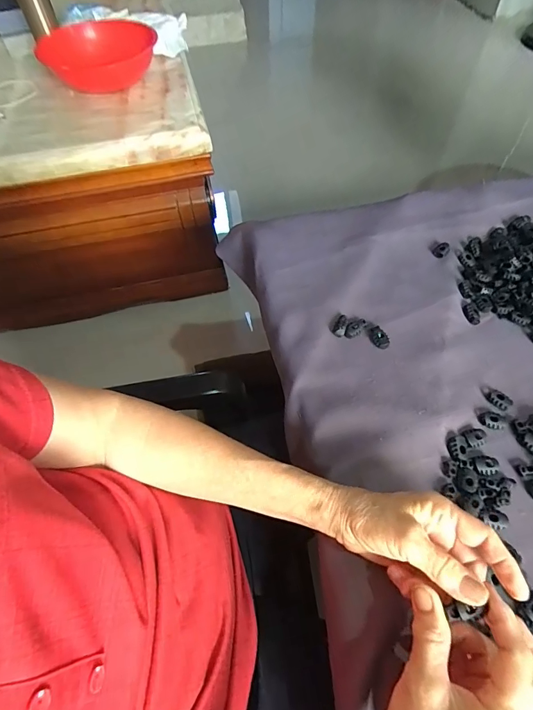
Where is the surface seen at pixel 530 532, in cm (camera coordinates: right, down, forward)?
(22.3, 15.0, 33.0)

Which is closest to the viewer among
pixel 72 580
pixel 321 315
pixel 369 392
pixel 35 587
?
pixel 35 587

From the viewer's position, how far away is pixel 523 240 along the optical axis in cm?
50.8

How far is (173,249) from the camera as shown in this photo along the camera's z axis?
3.393ft

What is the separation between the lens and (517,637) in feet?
0.778

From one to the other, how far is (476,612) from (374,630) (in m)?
0.083

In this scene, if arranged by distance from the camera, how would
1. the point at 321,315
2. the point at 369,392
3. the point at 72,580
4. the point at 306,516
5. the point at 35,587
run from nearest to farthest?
the point at 35,587 < the point at 72,580 < the point at 306,516 < the point at 369,392 < the point at 321,315

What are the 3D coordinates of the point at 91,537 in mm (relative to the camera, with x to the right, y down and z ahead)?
(-111, 116, 251)

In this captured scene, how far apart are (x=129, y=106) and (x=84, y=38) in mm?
220

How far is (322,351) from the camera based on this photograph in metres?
0.433

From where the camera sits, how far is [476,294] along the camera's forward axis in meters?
0.466

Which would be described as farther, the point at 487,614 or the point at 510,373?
the point at 510,373

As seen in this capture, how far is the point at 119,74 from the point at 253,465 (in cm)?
91.4

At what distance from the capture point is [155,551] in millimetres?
310

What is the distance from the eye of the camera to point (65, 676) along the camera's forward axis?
0.708 ft

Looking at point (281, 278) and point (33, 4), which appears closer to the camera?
point (281, 278)

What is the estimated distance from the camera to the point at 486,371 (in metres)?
0.417

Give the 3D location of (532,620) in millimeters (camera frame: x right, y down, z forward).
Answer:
(200, 199, 294)

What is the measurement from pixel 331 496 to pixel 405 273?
0.304 metres

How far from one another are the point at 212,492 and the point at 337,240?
0.355 metres

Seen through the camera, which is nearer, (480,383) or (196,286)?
(480,383)

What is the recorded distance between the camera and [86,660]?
233mm

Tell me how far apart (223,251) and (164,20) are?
872 mm
